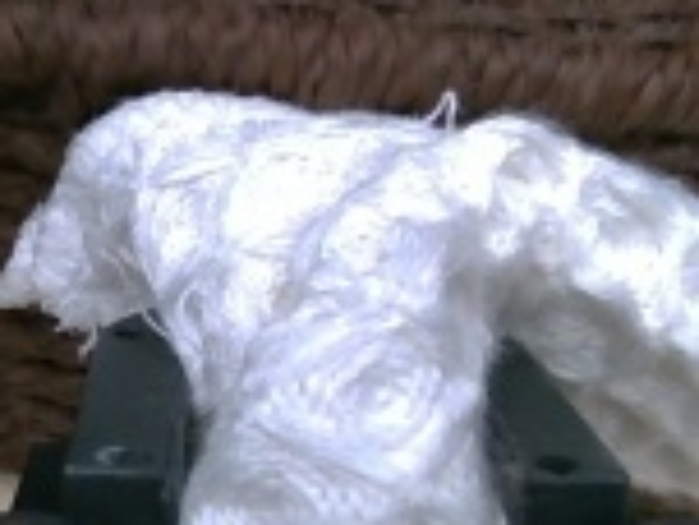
Query: Depth of pixel 526,172 from the viewer in inches? Format: JSON
Result: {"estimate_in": 3.4}
Query: Need to know if pixel 29,227 is further from the camera than pixel 526,453. Format: JSON
Result: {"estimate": true}
Query: What's the camera depth reading for pixel 213,140 in inches? Format: JSON
Result: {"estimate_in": 3.3}
Query: Estimate the distance from the camera to pixel 236,462. I need it in inches. Format: JSON
Result: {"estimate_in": 2.7}
